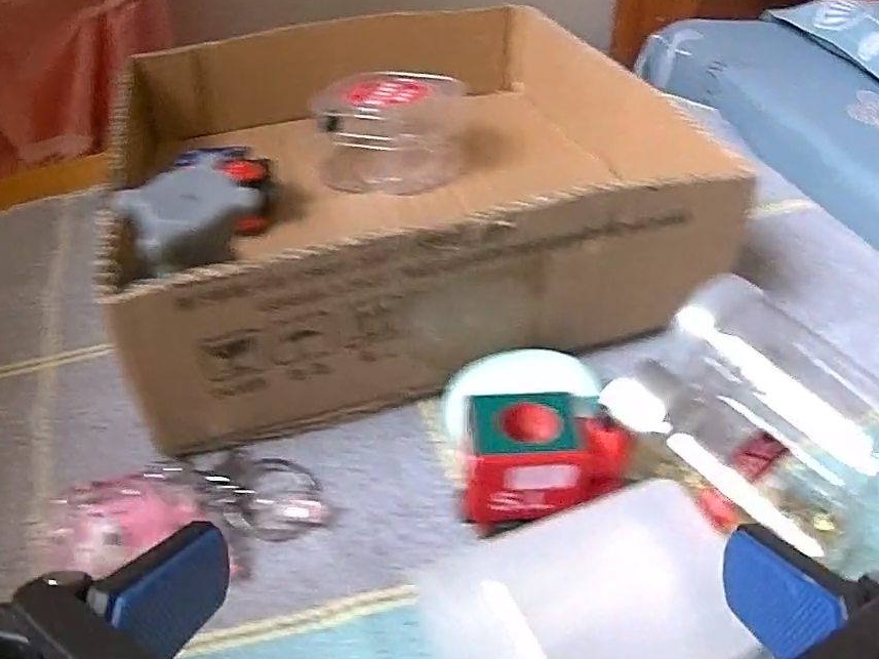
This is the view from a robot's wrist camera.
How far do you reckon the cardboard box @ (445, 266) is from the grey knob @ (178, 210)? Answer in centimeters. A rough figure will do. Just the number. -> 9
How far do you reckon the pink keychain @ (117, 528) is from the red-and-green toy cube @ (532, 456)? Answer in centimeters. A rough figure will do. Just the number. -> 13
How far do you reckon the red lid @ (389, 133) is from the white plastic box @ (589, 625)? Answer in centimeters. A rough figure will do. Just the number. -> 26
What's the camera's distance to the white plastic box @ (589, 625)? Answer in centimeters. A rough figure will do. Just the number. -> 18
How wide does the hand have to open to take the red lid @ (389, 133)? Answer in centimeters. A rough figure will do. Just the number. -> 7
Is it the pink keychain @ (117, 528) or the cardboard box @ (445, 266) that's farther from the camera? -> cardboard box
